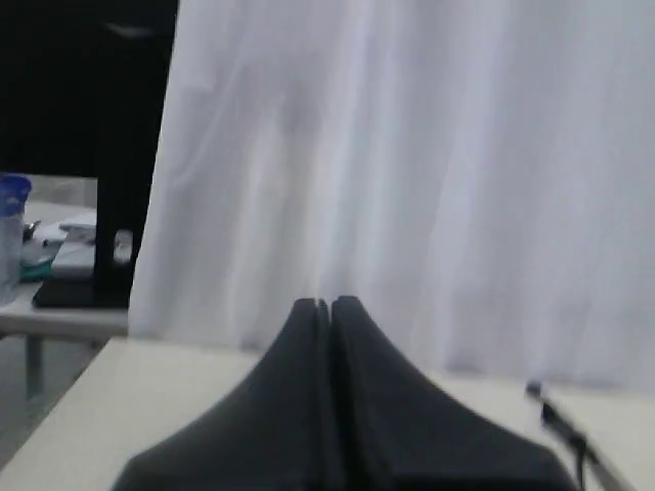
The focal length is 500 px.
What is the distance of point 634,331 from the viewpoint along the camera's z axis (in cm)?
74.8

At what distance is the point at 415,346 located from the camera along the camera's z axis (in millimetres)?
723

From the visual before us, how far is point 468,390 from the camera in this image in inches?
27.01

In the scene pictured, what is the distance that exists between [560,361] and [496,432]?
2.561 feet

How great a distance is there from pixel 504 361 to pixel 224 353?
1.321ft

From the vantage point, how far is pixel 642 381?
0.763 m

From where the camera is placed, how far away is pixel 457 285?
2.345 ft

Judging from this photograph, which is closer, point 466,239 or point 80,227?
point 466,239

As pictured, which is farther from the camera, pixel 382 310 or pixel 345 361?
pixel 382 310

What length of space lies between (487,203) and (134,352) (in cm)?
50.9

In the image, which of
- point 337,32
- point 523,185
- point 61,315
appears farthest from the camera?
point 61,315

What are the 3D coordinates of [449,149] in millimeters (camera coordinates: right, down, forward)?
(162, -95, 662)

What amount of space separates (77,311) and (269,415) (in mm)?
824

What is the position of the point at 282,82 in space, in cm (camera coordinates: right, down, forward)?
(-5.2, -17.1, 61.6)

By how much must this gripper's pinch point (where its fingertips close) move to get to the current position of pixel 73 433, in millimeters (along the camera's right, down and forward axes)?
(-246, 172, 373)

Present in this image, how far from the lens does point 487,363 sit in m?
0.742

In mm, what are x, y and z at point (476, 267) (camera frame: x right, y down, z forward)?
(211, 63, 709)

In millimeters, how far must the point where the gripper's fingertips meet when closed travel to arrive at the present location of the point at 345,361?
33

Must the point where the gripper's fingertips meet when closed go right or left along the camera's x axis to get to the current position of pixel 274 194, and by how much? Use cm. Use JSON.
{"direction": "left", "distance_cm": 6.8}

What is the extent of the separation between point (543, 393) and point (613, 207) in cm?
27.5

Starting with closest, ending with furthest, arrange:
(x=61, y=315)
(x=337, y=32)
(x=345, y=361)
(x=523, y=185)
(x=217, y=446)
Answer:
(x=217, y=446), (x=345, y=361), (x=337, y=32), (x=523, y=185), (x=61, y=315)

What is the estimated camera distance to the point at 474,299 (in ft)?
2.363

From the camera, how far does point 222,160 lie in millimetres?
639

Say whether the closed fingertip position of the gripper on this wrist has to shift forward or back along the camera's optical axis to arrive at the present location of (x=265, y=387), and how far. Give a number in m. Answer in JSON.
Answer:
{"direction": "back", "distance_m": 0.043}

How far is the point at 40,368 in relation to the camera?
1.786 m

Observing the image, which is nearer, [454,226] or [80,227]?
[454,226]

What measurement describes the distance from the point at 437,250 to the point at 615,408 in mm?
328
